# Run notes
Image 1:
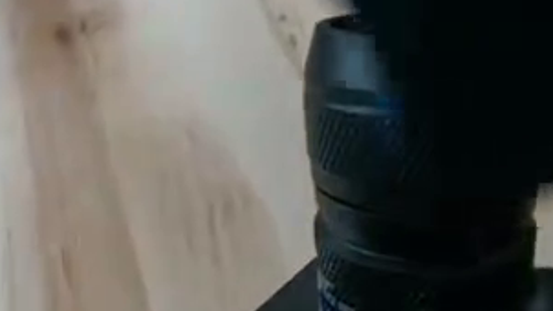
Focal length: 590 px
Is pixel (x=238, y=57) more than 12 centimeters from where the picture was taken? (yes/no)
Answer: Yes
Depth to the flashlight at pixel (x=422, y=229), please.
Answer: The flashlight at pixel (x=422, y=229) has a depth from the camera of 6.5 centimeters.
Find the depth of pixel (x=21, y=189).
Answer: The camera is separated from pixel (x=21, y=189) by 22.8 centimeters.
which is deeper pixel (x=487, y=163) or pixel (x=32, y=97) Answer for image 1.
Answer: Of pixel (x=487, y=163) and pixel (x=32, y=97), the camera is farther from pixel (x=32, y=97).
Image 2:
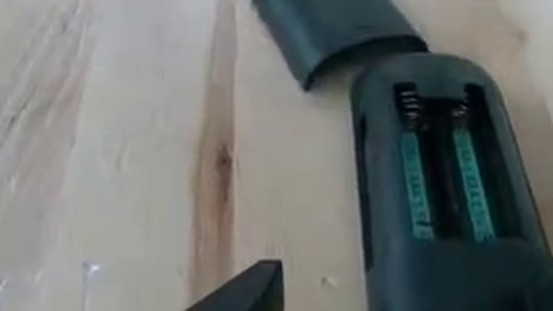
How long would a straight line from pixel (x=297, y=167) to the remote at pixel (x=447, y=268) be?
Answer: The segment joining pixel (x=297, y=167) and the remote at pixel (x=447, y=268) has a length of 5.6 centimeters.
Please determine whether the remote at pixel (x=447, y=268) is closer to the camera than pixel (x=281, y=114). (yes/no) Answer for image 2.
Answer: Yes
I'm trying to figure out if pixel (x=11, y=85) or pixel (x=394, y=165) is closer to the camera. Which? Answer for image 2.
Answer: For pixel (x=11, y=85) versus pixel (x=394, y=165), closer to the camera is pixel (x=394, y=165).
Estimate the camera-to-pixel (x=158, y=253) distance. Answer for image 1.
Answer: From where the picture was taken, pixel (x=158, y=253) is about 20.0 centimeters away.
